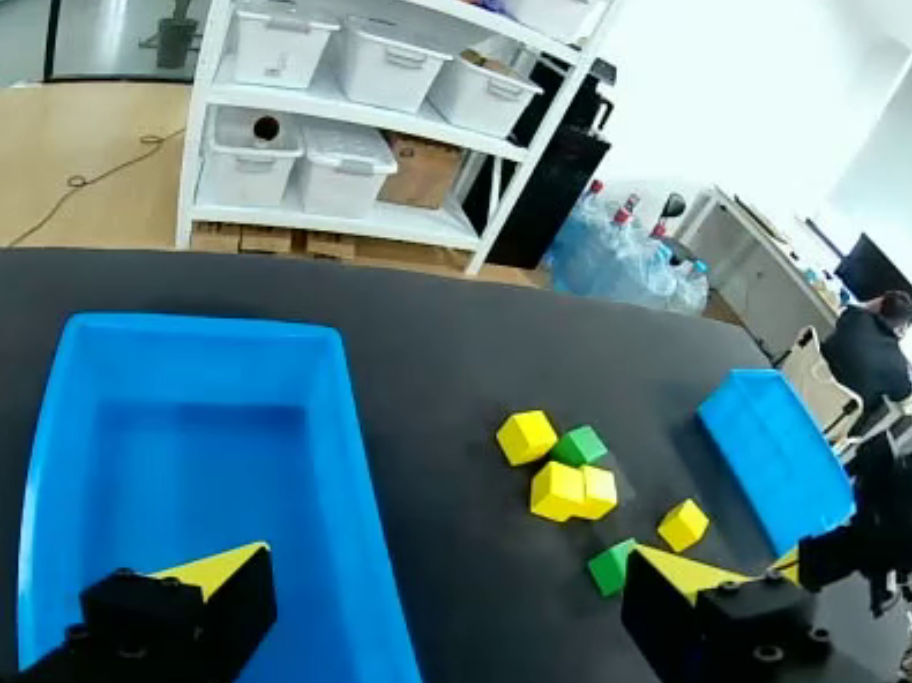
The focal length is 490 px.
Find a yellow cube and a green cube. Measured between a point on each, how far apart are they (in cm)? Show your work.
Yellow cube: at (525, 434), depth: about 36.4 cm
Green cube: at (580, 446), depth: about 37.7 cm
Difference across the image: about 4.9 cm
Depth difference = 37.7 - 36.4 = 1.3 cm
Straight-line distance = sqrt(difference across the image^2 + depth difference^2) = sqrt(4.9^2 + 1.3^2) = 5.1 cm
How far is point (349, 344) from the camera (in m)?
0.39
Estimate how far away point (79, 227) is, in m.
1.22
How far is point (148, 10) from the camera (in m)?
1.65
